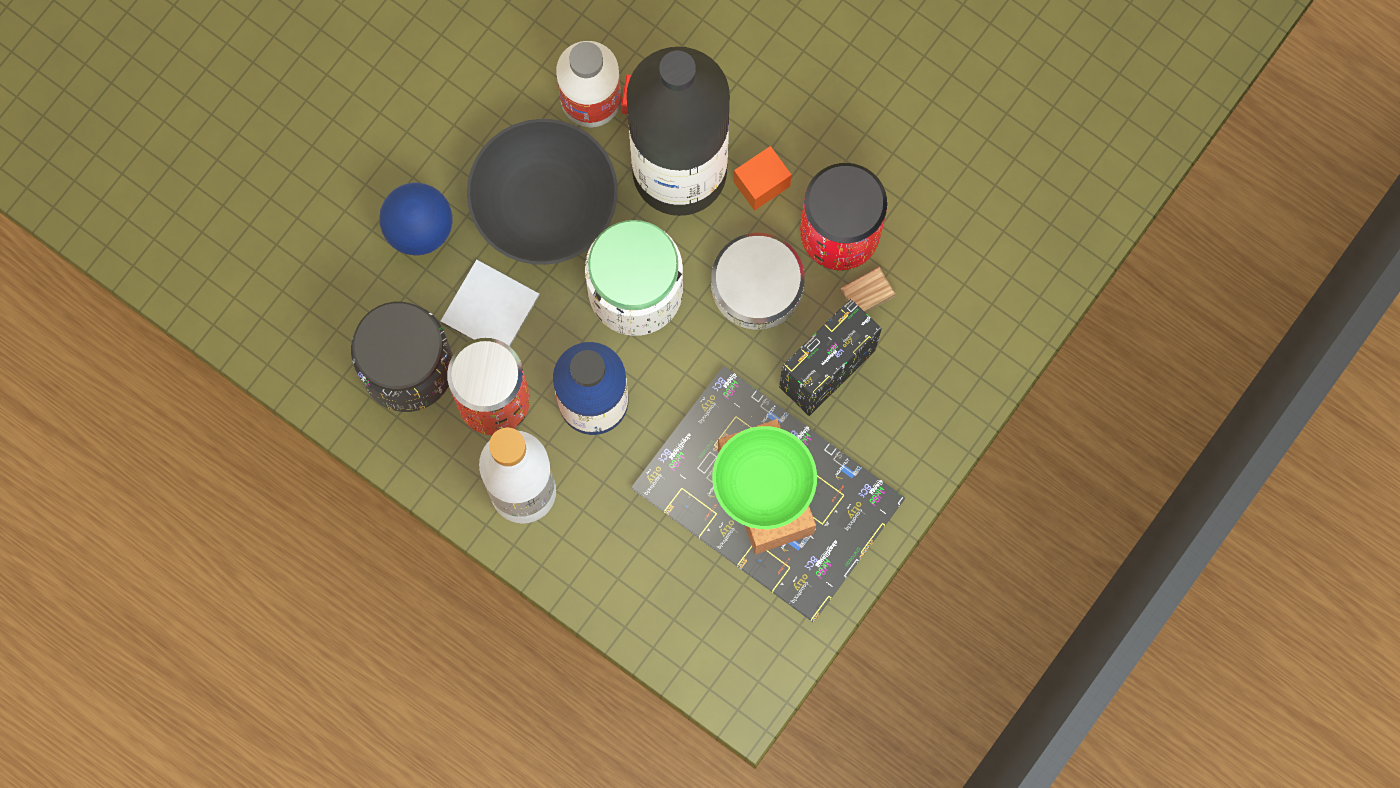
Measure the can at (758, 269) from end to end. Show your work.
True span ≈ 8.9 cm
Endpoints: (758, 233), (758, 329)
Apparent span = 329 − 233 = 96 px
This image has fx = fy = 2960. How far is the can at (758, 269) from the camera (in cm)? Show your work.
Distance from the camera = focal length × true span ÷ apparent span = 2960 × 8.9 ÷ 96 = 274.4 cm
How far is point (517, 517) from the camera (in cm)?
264.4
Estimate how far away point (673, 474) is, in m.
2.674
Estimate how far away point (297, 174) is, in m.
2.741
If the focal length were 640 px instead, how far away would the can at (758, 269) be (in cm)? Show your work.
Distance from the camera = focal length × true span ÷ apparent span = 640 × 8.9 ÷ 96 = 59.3 cm
